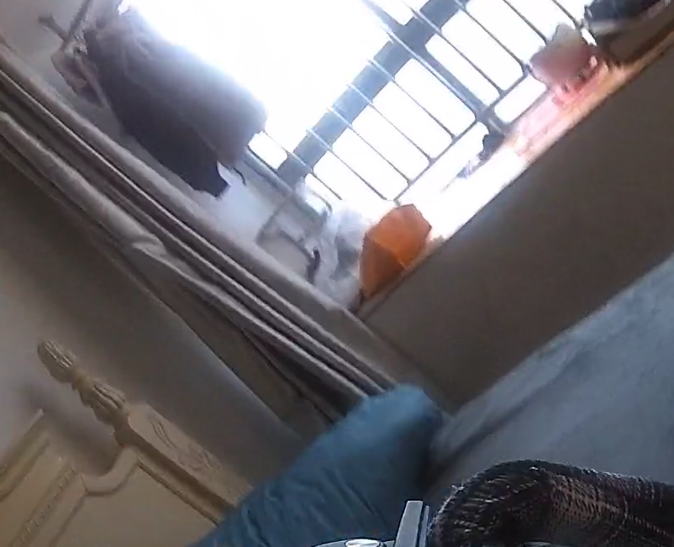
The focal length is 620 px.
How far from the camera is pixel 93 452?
1388 millimetres

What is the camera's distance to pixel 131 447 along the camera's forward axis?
1.370 metres

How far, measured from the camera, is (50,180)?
1.516 metres

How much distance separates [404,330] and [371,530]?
3.071 ft

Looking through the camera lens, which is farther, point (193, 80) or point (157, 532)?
point (193, 80)

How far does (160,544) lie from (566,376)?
3.051 feet

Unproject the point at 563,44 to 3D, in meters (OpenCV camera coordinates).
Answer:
(0.627, -0.691, 1.640)

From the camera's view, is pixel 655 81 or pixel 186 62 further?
pixel 186 62

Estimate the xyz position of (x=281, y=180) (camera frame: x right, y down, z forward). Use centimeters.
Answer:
(-20.8, -34.1, 224.7)

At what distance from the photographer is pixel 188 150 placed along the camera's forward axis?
1.912 meters

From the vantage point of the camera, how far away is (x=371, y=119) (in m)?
2.094

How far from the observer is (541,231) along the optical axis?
149.8 cm

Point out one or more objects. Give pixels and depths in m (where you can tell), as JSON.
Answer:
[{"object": "blue pillow", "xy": [361, 462], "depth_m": 0.920}, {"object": "plaid shirt", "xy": [630, 521]}]

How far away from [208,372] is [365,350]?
17.75 inches

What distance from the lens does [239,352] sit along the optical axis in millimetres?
1581

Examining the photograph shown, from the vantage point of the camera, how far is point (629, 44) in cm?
135.3

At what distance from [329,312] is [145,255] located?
515 mm

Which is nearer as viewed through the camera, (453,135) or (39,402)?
(39,402)
